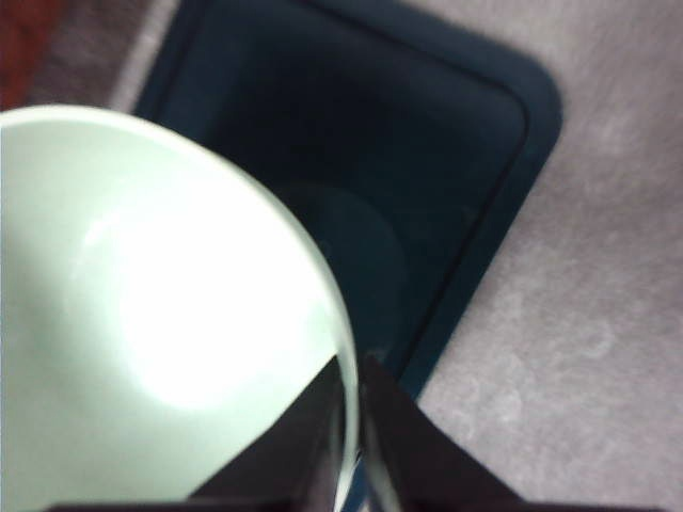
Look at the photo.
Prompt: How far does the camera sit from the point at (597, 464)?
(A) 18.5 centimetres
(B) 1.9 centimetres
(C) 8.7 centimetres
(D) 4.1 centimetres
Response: A

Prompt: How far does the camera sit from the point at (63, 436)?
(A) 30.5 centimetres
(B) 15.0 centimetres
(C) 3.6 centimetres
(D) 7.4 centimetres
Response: B

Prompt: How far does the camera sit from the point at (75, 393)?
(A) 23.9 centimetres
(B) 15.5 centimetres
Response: B

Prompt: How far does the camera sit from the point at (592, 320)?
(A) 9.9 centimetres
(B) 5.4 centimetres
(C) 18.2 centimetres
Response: C

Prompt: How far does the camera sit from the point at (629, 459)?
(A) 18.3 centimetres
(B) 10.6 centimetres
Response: A

